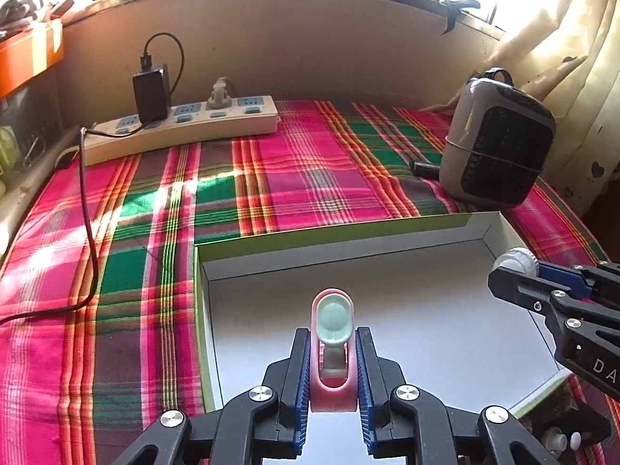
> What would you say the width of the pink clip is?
17 millimeters
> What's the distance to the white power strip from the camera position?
297 millimeters
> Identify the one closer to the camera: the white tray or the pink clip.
the pink clip
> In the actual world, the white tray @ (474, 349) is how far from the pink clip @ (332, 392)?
126 millimeters
